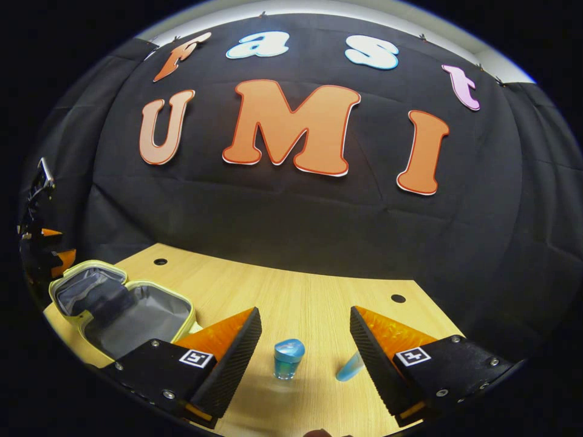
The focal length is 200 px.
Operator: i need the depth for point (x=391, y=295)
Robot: 543 millimetres.
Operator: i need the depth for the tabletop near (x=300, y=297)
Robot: 530 millimetres.
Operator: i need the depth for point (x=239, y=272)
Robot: 633 millimetres.
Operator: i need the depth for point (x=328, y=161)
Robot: 522 millimetres.
